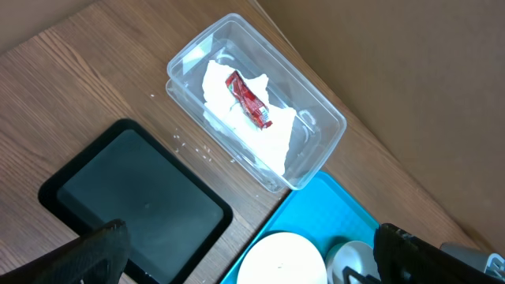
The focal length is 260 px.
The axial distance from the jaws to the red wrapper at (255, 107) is 437 mm.
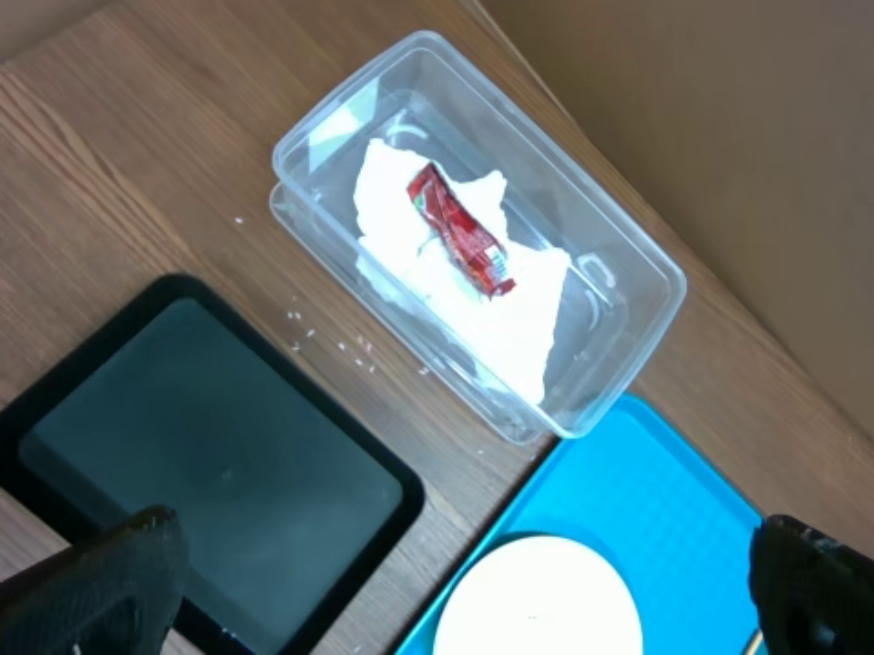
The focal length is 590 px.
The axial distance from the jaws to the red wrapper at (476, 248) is 437 mm.
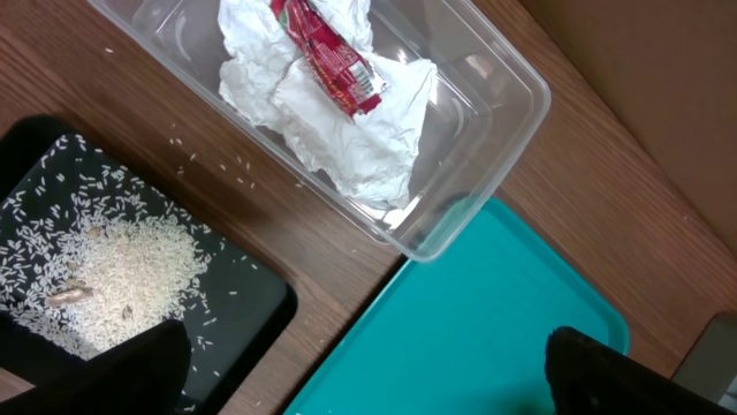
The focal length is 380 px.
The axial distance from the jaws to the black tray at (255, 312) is 219 mm.
